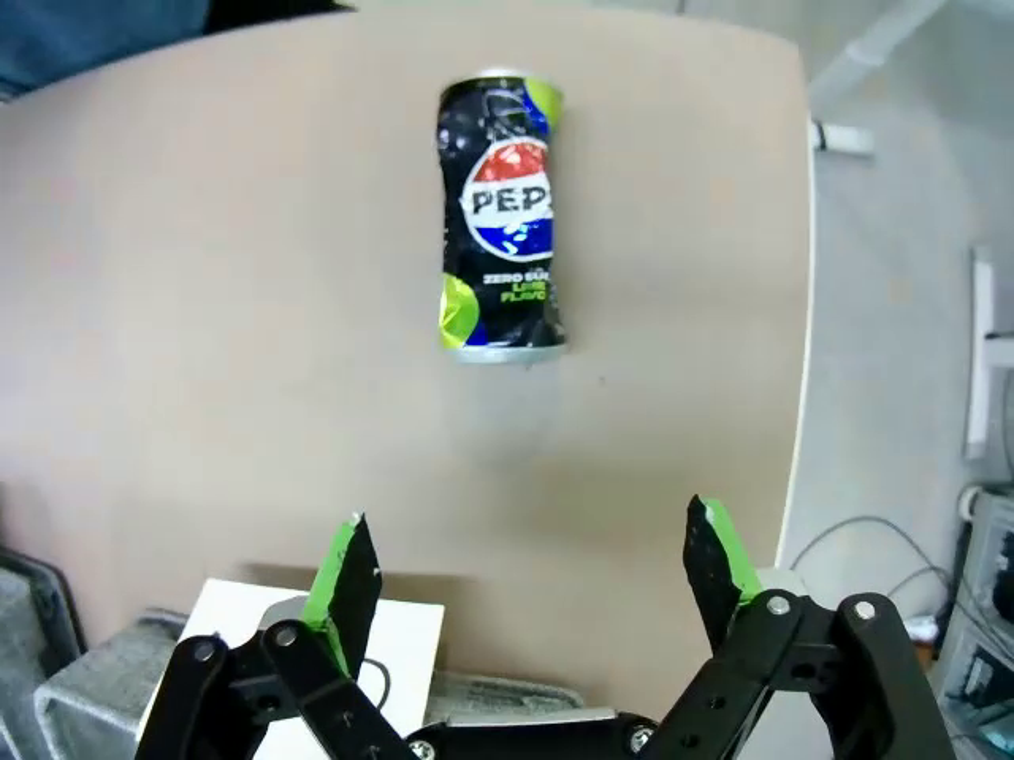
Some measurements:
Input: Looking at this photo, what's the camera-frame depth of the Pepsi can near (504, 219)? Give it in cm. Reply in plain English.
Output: Relative to the camera, the Pepsi can near (504, 219) sits at a depth of 20.7cm.
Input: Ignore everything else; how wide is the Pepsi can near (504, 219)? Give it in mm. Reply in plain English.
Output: The real-world width of the Pepsi can near (504, 219) is close to 42mm.
